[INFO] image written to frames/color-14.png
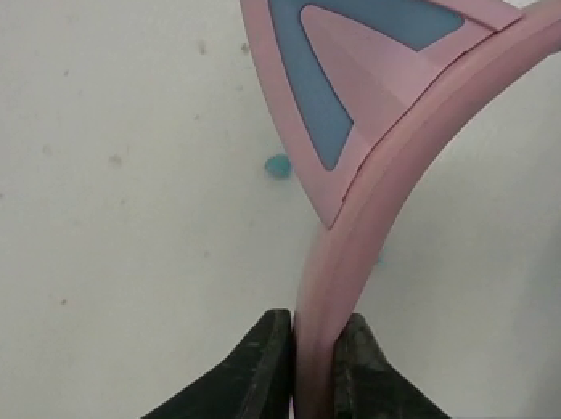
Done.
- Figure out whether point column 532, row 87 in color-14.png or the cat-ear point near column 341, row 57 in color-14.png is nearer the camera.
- That would be the cat-ear point near column 341, row 57 in color-14.png.
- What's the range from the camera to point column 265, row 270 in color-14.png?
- About 15.5 in.
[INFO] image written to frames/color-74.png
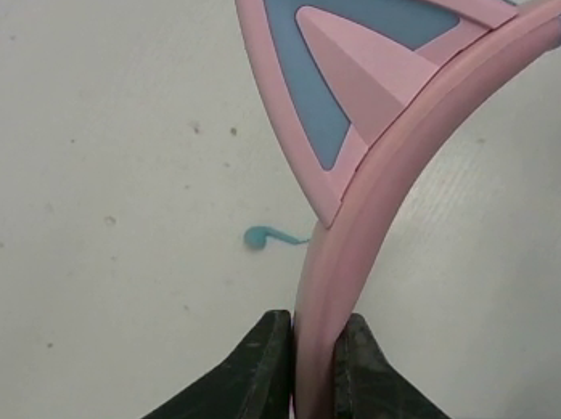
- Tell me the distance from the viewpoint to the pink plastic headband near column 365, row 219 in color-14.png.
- I'd say 4.9 in.
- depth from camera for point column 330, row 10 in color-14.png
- It's about 4.8 in away.
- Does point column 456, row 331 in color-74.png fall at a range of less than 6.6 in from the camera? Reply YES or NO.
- NO
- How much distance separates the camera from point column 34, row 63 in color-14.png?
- Depth: 16.6 in.
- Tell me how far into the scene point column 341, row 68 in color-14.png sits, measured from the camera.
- Roughly 4.8 in.
